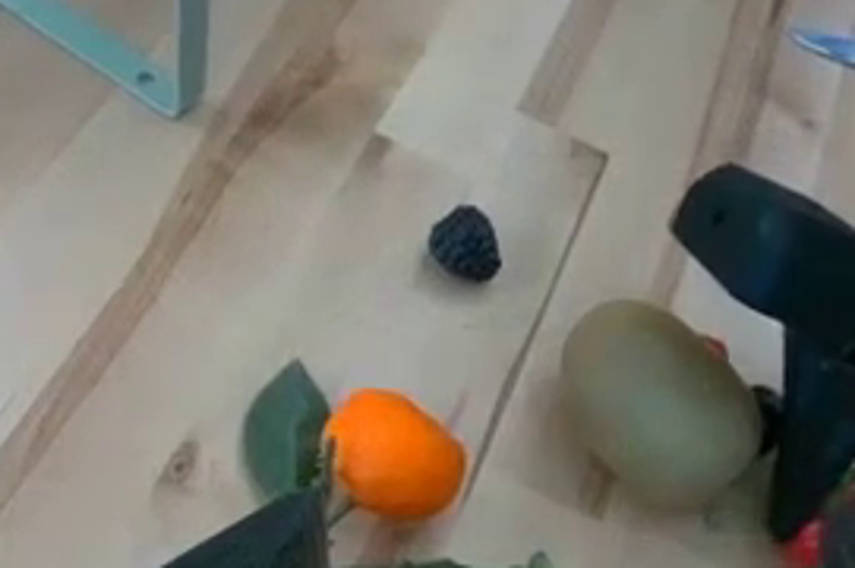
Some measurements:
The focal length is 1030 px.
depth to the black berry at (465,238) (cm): 36
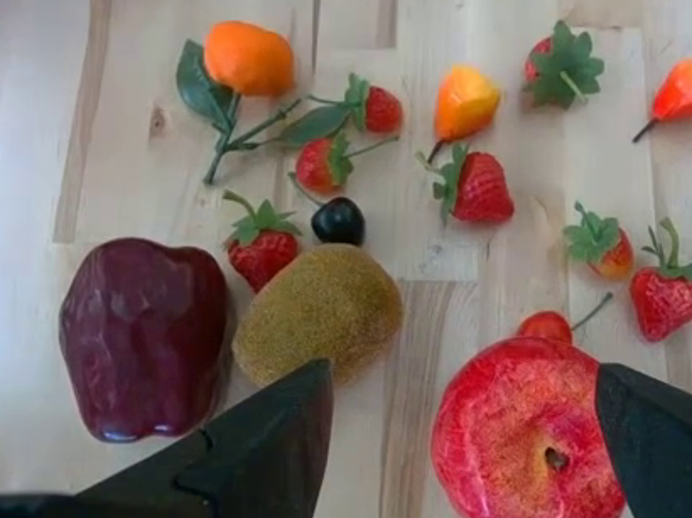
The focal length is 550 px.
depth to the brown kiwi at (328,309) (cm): 21
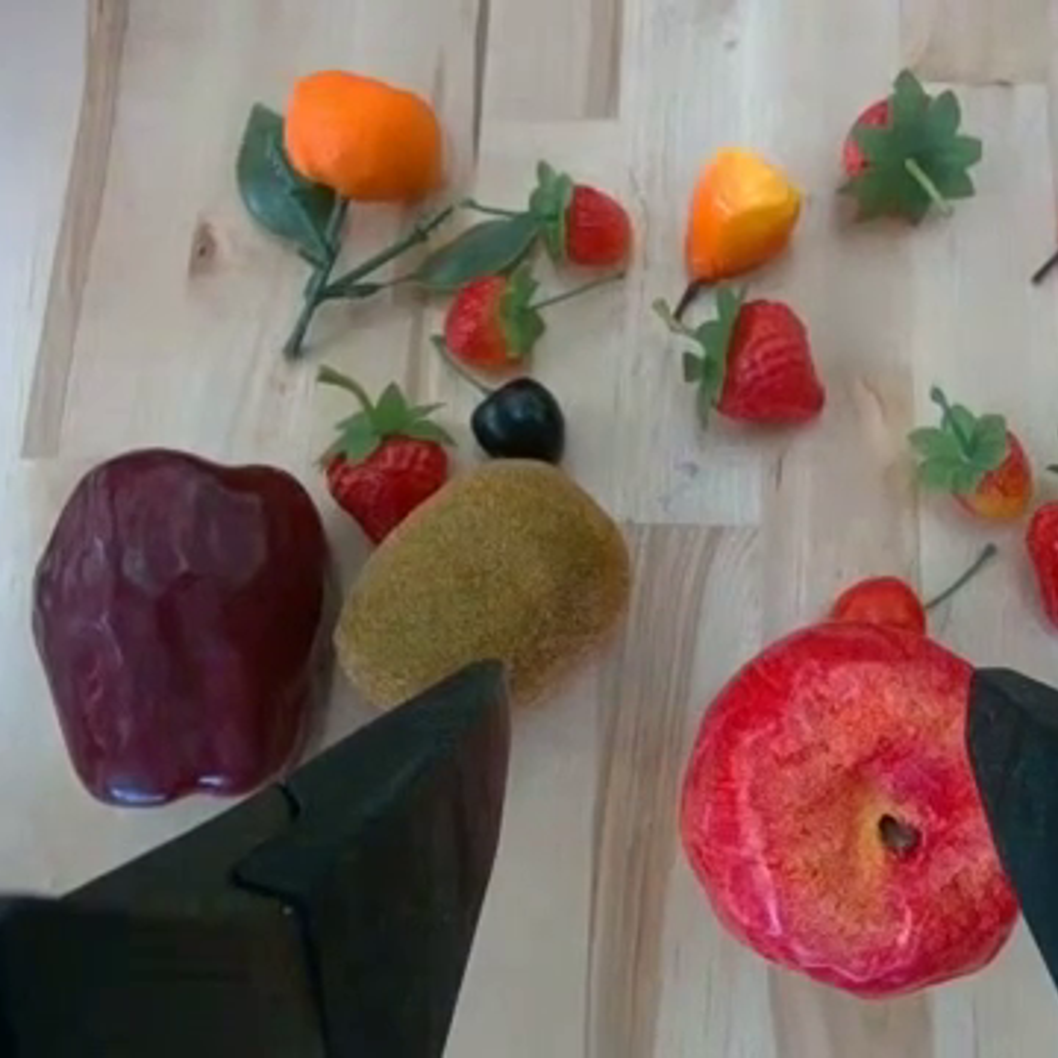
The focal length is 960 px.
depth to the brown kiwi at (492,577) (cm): 21
